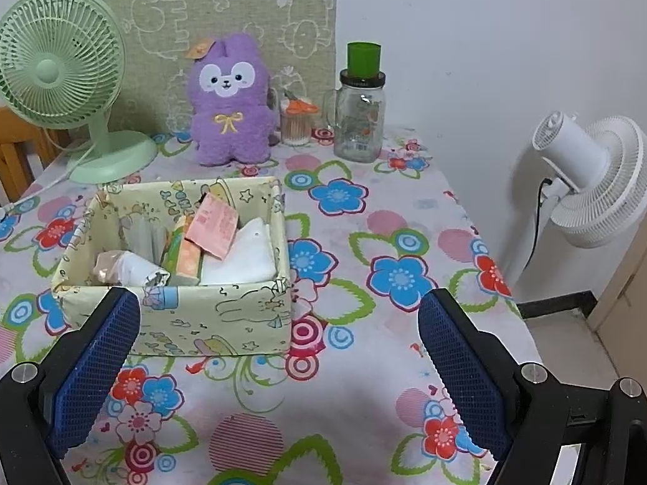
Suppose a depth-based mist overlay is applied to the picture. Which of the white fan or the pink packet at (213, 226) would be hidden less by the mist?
the pink packet
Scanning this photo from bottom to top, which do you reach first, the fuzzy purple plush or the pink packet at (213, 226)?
the pink packet
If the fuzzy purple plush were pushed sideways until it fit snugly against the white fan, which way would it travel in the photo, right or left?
right
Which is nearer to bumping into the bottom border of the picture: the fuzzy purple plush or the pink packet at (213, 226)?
the pink packet
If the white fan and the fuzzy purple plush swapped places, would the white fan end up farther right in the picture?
no
